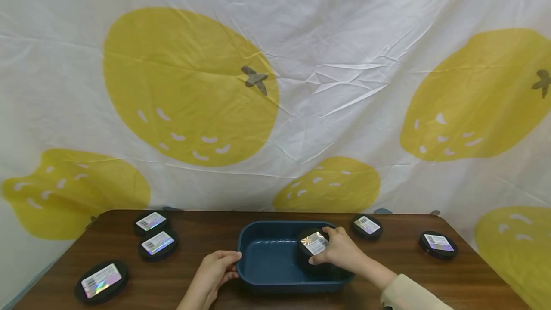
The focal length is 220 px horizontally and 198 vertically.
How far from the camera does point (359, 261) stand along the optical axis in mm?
378

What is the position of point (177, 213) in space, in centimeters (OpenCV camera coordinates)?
(-29.1, 18.1, 63.5)

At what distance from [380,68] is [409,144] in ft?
0.80

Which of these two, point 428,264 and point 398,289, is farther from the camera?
point 428,264

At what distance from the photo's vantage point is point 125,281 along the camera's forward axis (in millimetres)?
432

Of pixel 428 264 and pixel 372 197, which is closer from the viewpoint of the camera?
pixel 428 264

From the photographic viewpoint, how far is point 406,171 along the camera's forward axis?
57.9cm

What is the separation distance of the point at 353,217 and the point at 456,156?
315 mm

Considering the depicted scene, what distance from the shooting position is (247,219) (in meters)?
0.65

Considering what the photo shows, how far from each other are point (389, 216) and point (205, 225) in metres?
0.54

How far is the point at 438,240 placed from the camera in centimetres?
57.3

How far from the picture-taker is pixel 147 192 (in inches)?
22.31

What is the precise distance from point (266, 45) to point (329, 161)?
0.996 feet

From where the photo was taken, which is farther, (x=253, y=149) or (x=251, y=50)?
(x=253, y=149)

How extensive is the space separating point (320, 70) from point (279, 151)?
202 millimetres

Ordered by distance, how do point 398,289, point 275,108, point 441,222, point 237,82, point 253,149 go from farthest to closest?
point 441,222, point 253,149, point 275,108, point 237,82, point 398,289

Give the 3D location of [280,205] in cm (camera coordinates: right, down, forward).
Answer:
(0.5, 15.5, 63.1)

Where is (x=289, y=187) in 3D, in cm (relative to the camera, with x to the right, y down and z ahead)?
(2.6, 8.9, 57.0)

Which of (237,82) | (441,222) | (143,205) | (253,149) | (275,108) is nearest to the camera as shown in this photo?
(237,82)

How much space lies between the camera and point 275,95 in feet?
1.37

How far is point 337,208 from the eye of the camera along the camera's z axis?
65.8 centimetres

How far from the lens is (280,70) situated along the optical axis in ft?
1.29

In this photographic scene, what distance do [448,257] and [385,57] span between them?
0.55 metres
